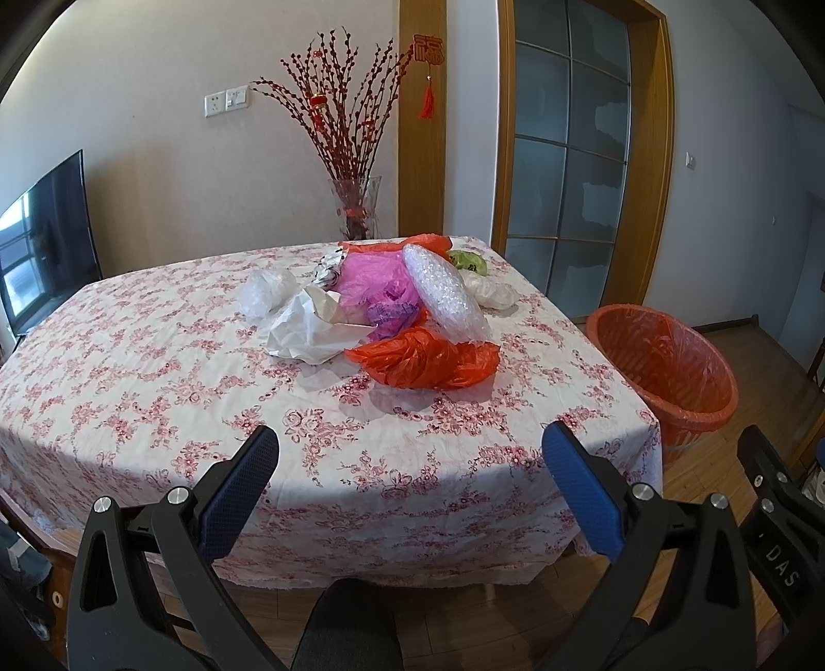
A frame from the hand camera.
I'd like the distance from the camera to the red bin @ (683,378).
about 41.5 centimeters
distance camera the red-flowered cloth @ (147,378)
about 27.5 centimeters
Planning a pinch grasp on the orange bag @ (416,360): how wide is it?
about 5.3 centimeters
